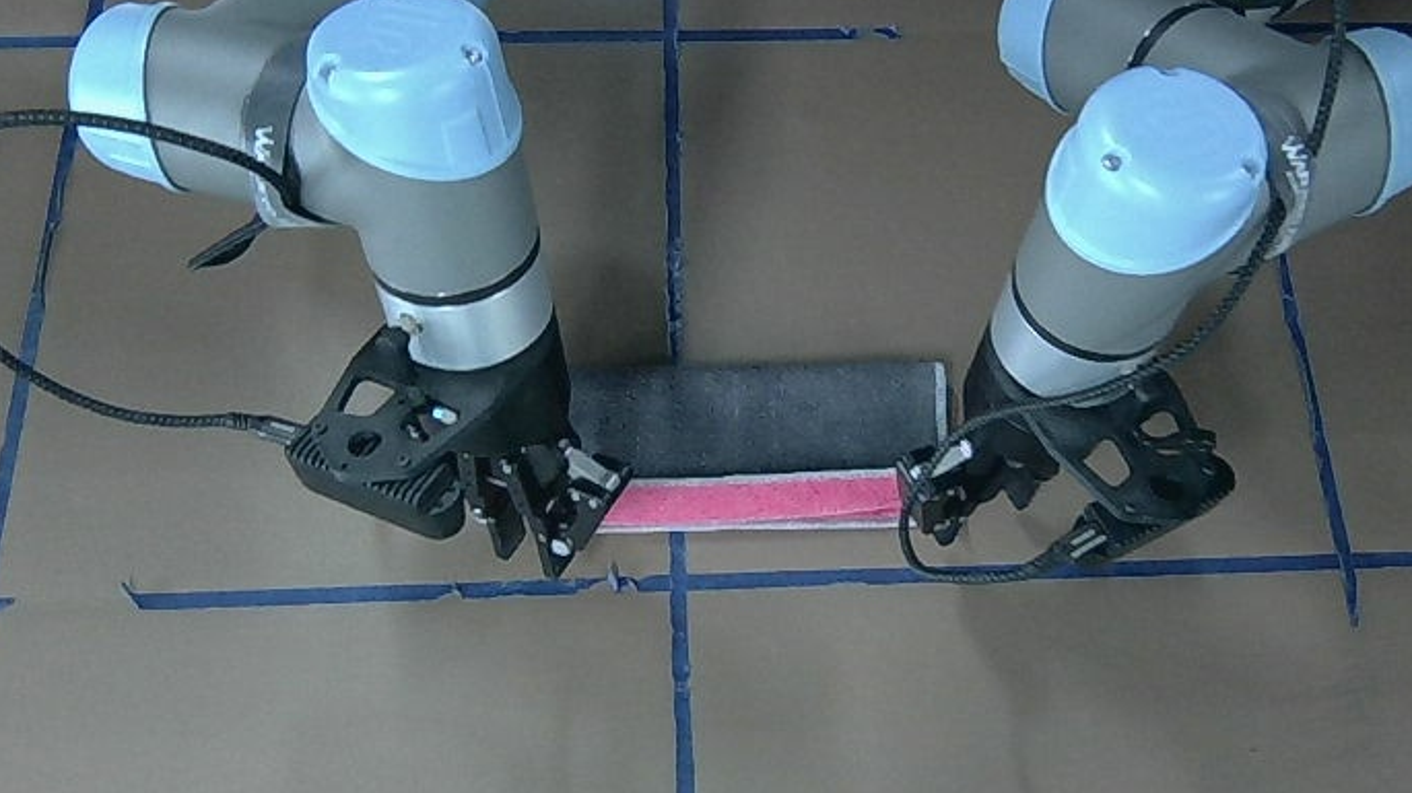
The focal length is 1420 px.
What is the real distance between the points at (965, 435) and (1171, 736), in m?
0.234
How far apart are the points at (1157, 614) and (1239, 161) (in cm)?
37.4
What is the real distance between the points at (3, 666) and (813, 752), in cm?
45.7
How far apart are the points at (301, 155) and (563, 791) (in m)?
0.386
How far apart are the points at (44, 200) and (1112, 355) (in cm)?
69.6
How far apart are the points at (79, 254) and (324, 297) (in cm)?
16.1
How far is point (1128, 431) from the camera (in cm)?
65.5
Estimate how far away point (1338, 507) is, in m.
0.876
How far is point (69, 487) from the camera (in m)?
0.843
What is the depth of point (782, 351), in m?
0.896
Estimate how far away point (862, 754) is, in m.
0.796
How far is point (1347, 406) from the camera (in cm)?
89.8
